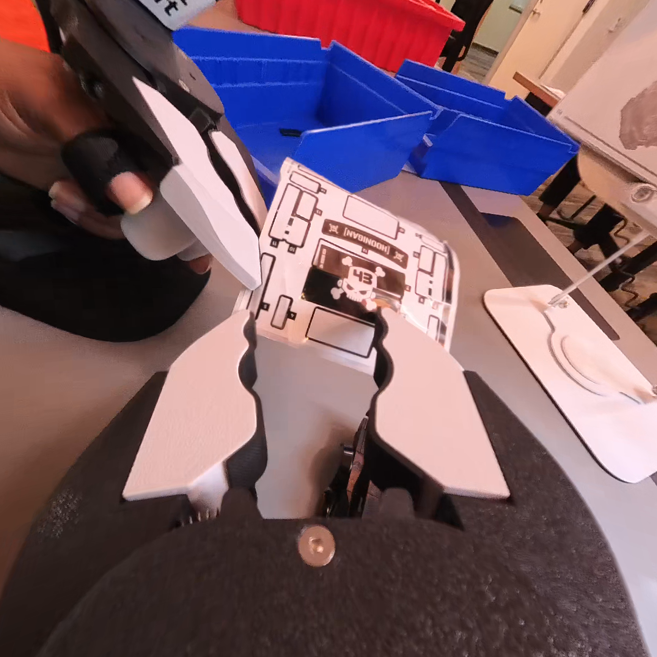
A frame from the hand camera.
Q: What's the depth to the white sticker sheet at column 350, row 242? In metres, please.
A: 0.15 m.
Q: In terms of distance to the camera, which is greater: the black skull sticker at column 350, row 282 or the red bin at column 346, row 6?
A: The red bin.
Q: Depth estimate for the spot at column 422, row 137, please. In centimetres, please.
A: 45 cm.
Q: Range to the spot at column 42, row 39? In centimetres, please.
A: 142 cm.
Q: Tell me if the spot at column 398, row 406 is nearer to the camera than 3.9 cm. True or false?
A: False.
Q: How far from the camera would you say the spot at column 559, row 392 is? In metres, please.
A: 0.32 m.
